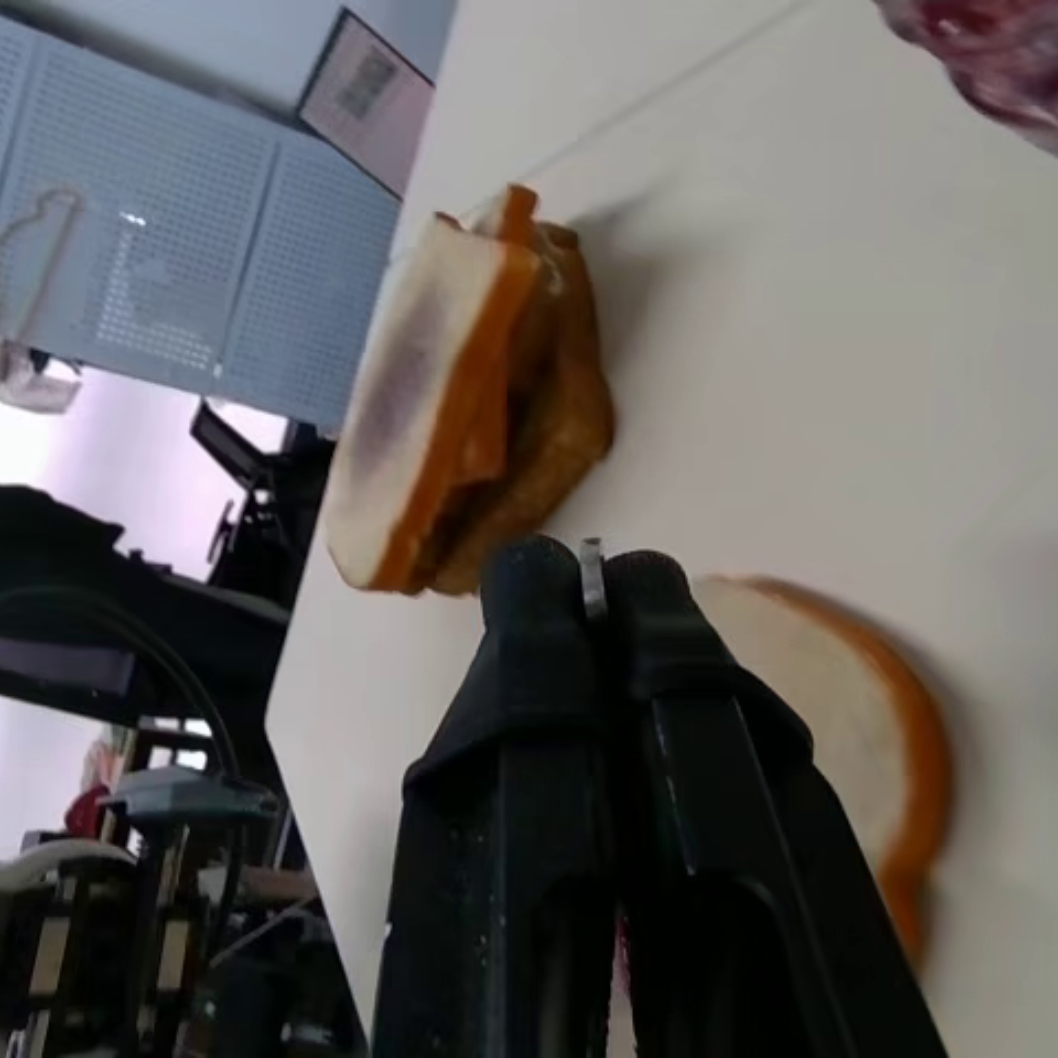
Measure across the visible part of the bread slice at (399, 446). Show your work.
Actual size ≈ 13.5 cm
Endpoints: (346, 580), (484, 239)
Size in pixels = √((484 − 346)² + (580 − 239)²) = 368 px
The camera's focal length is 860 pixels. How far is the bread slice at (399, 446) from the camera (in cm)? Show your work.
Depth = focal length × actual size ÷ size in pixels = 860 × 13.5 ÷ 368 = 31.5 cm
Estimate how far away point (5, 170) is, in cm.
135.1
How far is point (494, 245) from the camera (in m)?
0.27
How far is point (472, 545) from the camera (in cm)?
32.6
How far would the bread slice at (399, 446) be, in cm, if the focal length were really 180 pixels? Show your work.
Depth = focal length × actual size ÷ size in pixels = 180 × 13.5 ÷ 368 = 6.6 cm
